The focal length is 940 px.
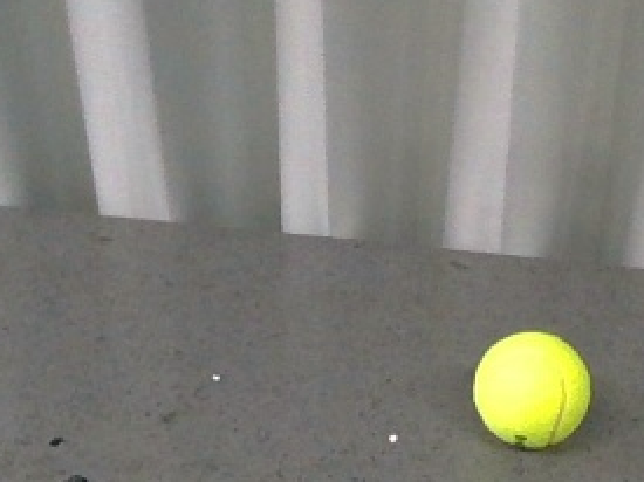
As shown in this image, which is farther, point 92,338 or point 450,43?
point 450,43

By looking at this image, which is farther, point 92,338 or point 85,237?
point 85,237

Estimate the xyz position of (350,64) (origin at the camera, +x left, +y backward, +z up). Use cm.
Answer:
(-2.1, -68.9, 12.6)

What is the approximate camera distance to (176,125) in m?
0.745

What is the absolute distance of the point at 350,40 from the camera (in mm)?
681

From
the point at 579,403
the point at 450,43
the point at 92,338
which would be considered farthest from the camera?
the point at 450,43

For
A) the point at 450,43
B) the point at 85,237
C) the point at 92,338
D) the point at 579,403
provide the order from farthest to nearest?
the point at 85,237
the point at 450,43
the point at 92,338
the point at 579,403

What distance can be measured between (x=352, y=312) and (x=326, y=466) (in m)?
0.171

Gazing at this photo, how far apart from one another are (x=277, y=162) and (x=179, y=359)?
21.1 cm

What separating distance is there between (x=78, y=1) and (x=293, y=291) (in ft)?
0.860

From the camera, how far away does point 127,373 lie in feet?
1.932

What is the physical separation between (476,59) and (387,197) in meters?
0.134

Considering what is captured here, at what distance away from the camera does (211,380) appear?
0.582m

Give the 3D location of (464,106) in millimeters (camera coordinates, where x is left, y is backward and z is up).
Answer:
(-105, -692, 98)

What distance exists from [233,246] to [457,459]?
0.988 ft

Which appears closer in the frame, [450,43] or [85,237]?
[450,43]

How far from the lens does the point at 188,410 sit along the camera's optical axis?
0.554m

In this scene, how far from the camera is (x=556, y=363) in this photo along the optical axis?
0.504 m

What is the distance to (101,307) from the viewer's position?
0.662 meters

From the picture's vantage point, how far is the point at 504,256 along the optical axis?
74.4 cm

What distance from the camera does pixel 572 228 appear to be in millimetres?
734

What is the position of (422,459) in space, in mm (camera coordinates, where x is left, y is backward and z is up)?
(-57, -515, -123)

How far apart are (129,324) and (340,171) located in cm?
20.2
